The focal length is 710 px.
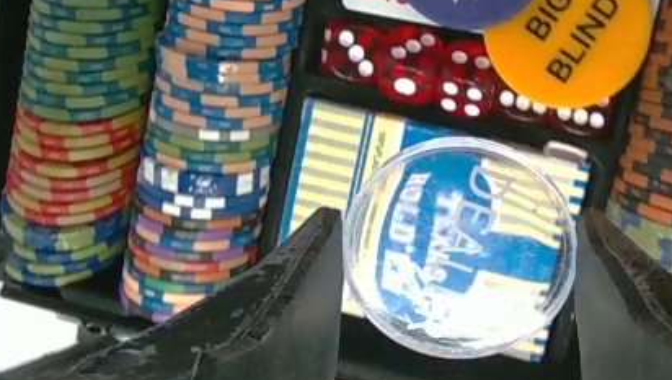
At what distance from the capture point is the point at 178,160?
0.702ft

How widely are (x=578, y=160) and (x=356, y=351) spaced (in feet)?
0.295

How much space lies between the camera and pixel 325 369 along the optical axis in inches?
4.63

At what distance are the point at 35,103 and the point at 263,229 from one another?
0.248 feet

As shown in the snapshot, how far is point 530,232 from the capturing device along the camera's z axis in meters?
0.204

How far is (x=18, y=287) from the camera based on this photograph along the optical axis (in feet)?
0.812

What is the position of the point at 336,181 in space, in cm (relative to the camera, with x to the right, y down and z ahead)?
(0.1, -0.3, 22.1)

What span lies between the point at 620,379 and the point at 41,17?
0.632 ft

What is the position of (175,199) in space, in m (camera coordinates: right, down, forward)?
(-0.045, 0.002, 0.216)

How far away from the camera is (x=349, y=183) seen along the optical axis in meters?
0.220

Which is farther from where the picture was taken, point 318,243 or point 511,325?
point 511,325

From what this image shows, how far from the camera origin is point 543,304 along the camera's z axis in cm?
20.7

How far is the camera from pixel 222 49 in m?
0.206

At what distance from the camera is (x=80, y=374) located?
7.3 centimetres

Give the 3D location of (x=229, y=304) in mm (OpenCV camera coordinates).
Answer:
(-13, 15, 98)

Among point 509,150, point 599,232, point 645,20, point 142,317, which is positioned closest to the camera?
point 599,232

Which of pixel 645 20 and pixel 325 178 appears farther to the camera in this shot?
pixel 325 178

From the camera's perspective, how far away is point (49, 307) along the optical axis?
0.247 meters

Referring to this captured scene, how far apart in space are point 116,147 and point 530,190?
127 mm

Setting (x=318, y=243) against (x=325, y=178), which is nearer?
(x=318, y=243)

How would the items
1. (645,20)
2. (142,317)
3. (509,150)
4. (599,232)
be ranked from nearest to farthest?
1. (599,232)
2. (645,20)
3. (509,150)
4. (142,317)

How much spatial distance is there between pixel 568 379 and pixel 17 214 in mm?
176

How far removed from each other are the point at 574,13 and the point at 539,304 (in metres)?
0.087
